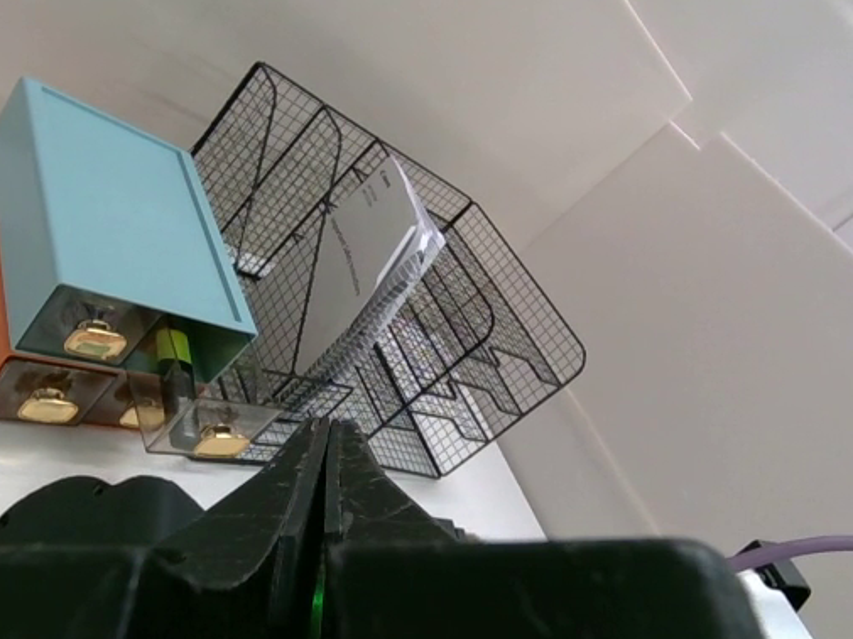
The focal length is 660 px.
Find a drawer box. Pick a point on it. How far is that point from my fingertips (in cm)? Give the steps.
Where the fingertips would meet: pixel (324, 431), depth ≈ 14.9 cm
Drawer box: pixel (112, 240), depth ≈ 46.7 cm
Ahead = object depth − fingertip depth = 46.7 − 14.9 = 31.8 cm
Right of the fingertips ≈ -16.3 cm
Down from the fingertips ≈ -10.0 cm
Straight-line distance = √(ahead² + right² + down²) = √(31.8² + (-16.3)² + (-10.0)²) = 37.1 cm
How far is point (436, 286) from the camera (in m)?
1.06
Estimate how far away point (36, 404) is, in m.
0.46
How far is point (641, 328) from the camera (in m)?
0.97
